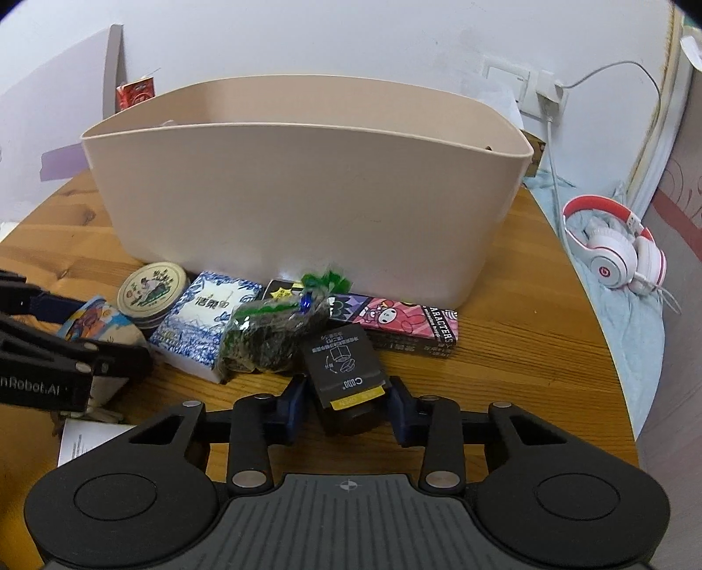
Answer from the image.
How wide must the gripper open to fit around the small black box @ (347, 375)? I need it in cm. 2.8cm
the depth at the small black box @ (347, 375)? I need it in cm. 12.7cm
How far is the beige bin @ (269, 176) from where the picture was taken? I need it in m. 0.138m
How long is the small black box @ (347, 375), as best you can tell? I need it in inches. 1.8in
